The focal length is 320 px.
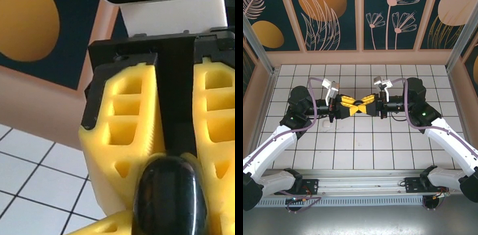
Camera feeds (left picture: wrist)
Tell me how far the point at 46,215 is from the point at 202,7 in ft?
1.653

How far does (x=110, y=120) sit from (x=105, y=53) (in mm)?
50

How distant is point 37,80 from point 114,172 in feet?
2.343

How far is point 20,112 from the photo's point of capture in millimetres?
824

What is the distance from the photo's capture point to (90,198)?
2.081 feet

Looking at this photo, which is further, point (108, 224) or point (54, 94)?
point (54, 94)

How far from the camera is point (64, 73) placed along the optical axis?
766 millimetres

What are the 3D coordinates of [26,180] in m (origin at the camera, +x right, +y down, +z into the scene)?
(-0.167, 0.118, 0.633)

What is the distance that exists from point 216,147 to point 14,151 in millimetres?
653

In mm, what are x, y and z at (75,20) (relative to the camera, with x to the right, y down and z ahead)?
(-88, -209, 710)

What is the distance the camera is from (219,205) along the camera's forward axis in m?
0.087

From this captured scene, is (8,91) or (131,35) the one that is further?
(8,91)

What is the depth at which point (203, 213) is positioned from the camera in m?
0.075

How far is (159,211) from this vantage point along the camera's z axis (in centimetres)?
7.4

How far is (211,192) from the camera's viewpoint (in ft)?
0.294

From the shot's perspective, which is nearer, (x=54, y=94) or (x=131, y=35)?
(x=131, y=35)

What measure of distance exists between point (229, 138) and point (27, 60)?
2.351ft

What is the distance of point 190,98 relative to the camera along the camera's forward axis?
15.2cm

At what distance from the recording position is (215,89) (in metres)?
0.115

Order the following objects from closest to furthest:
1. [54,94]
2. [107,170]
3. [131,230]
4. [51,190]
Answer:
[131,230] < [107,170] < [51,190] < [54,94]

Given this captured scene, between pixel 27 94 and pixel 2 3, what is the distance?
208mm

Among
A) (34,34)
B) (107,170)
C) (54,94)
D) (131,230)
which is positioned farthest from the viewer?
(54,94)

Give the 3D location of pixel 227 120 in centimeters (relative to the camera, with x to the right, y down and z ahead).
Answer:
(3.7, 0.1, 10.4)
